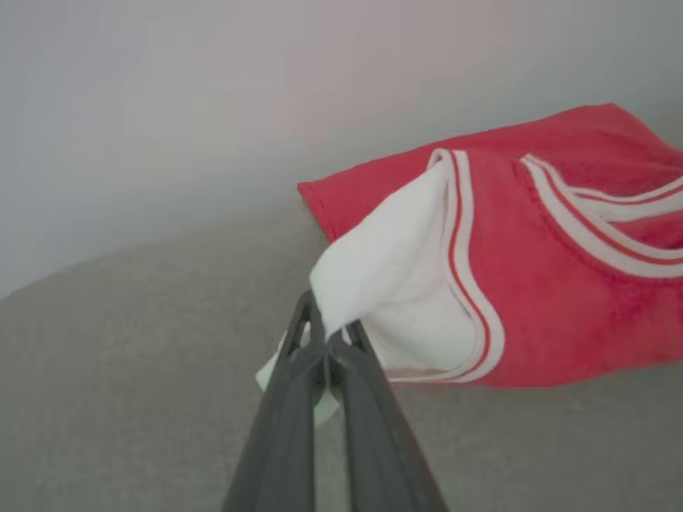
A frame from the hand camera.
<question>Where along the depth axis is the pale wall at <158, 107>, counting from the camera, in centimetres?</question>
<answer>about 30.0 centimeters</answer>
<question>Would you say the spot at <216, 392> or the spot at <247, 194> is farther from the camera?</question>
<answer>the spot at <247, 194></answer>
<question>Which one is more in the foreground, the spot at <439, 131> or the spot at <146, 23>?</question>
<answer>the spot at <146, 23></answer>
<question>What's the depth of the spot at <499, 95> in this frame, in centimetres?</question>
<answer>about 37.3 centimeters</answer>
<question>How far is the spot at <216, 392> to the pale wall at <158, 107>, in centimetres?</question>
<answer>about 25.0 centimeters</answer>
